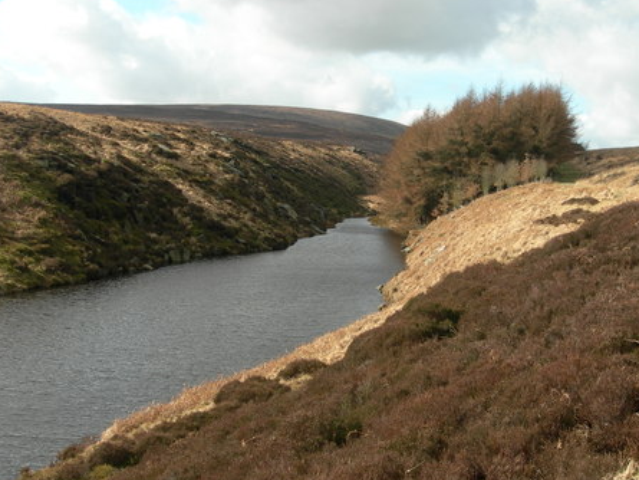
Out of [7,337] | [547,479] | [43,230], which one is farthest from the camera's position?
[43,230]

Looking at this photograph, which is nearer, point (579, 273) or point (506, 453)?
point (506, 453)

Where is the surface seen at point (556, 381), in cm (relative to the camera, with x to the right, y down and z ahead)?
(453, 270, 1086)

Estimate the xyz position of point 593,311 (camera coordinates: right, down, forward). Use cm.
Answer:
(718, 186, 1479)

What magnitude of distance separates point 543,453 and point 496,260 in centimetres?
1924

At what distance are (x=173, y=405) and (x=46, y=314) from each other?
2058 centimetres

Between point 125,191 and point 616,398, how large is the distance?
65.1 meters

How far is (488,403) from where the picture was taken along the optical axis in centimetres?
1127

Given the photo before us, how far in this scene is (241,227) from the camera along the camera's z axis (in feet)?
247

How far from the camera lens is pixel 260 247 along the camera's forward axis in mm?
72796

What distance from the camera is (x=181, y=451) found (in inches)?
637

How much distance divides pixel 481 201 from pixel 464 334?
4093 centimetres

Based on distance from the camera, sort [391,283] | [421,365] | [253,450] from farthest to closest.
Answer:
[391,283], [421,365], [253,450]

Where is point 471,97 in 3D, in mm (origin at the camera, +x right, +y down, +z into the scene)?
(20377, -19073, 76048)

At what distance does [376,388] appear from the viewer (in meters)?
15.6

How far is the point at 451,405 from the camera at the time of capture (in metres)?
11.5

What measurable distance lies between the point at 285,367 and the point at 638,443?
16.3 meters

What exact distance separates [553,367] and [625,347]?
1818mm

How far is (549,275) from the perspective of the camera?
20118mm

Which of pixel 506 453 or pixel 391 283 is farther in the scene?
pixel 391 283

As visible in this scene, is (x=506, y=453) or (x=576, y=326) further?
(x=576, y=326)

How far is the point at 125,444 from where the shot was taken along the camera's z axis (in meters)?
18.3

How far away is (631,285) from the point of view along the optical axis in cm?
1576
